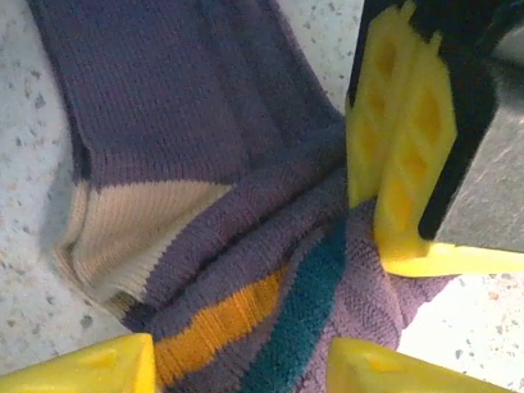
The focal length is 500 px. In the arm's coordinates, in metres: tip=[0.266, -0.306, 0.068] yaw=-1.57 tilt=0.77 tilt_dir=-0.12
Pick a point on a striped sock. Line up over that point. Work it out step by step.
Striped sock: at (214, 236)
Where the gripper would land: (232, 359)
Offset right in the image ≈ -0.003 m
Offset up in the image ≈ 0.030 m
Image right, in the arm's axes = (cos(yaw), sin(yaw)) = (cos(-1.57), sin(-1.57)) = (0.001, -1.000)
Image up, in the arm's axes = (-sin(yaw), cos(yaw)) = (1.000, 0.001)
Move = offset right × image right + offset up × image up = -0.003 × (0.001, -1.000) + 0.030 × (1.000, 0.001) = (0.030, 0.003) m
Target = tip + move = (0.266, -0.306) + (0.030, 0.003) = (0.296, -0.303) m
Distance to move = √(0.030² + 0.003²) = 0.030 m
Already lined up (within 0.02 m)? 0.030 ≥ 0.02, so no
